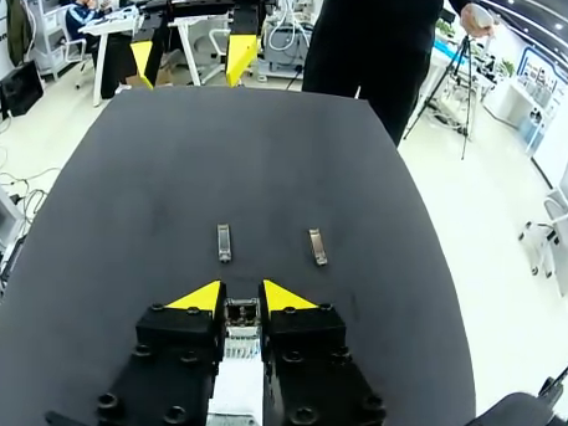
What depth does the camera see the spot at <280, 157> at (metres)? Answer in JSON.
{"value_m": 0.450}
Give an estimate of the distance between the spot at <280, 157> and the spot at <387, 258>. Measure in metres. Answer in JSON.
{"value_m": 0.245}
If you measured from the camera, would the spot at <77, 31> or the spot at <387, 258> be closer? Answer in JSON.
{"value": "spot at <387, 258>"}
Give me the depth of the spot at <167, 165>. Measure in metres. Answer in JSON.
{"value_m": 0.404}
From the viewpoint of this shot, is the spot at <302, 16> under 1 m away? Answer in JSON.
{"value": false}
How far is the spot at <113, 22> beyond the spot at <368, 374> as seen from the camera (metres)? Answer in JSON.
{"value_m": 1.029}
